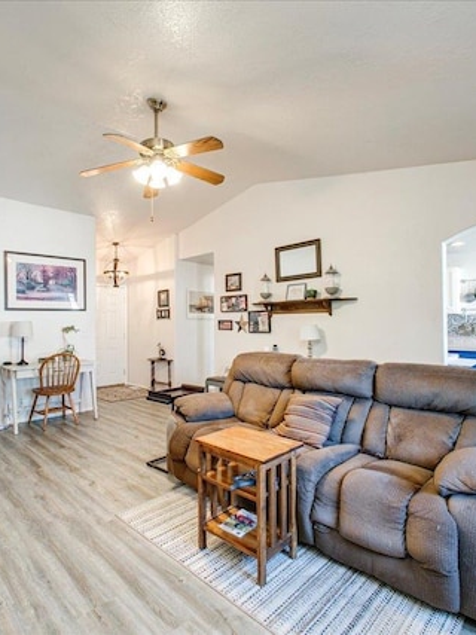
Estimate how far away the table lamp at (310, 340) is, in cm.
416.4
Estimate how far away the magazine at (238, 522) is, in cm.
214.0
